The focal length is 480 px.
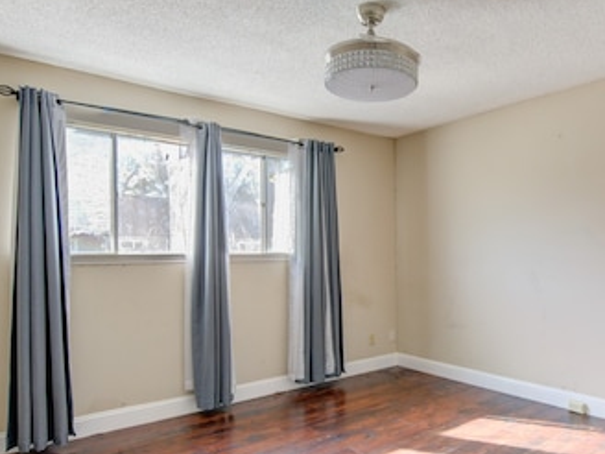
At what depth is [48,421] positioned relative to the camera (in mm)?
3254

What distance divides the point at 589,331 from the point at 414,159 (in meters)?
2.42

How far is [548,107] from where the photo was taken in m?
3.54

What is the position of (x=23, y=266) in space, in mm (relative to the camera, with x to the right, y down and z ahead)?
(-1579, 249, 3226)

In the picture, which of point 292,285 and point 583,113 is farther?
point 292,285

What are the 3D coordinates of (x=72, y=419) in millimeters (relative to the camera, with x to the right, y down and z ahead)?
(-1394, 1230, 3345)

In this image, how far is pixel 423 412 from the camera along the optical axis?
345cm

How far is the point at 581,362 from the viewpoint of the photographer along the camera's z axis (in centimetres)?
320

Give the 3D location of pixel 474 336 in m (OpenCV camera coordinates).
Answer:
(1.57, 0.99, 4.10)

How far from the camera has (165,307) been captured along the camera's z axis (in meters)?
3.84

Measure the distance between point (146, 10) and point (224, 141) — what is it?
151 cm

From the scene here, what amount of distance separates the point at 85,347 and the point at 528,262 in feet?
10.8

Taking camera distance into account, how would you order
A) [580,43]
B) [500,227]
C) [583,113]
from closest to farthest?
[580,43], [583,113], [500,227]

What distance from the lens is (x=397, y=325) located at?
4974 millimetres

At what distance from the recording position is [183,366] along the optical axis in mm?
3860

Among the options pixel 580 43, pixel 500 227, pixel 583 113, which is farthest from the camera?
pixel 500 227

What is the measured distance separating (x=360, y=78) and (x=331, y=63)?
0.16m

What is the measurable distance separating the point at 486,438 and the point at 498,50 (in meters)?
2.43

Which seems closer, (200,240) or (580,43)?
(580,43)

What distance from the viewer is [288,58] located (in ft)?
10.3

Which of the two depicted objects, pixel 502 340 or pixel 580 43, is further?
pixel 502 340

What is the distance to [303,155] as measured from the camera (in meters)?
4.43

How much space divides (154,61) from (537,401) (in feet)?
12.0
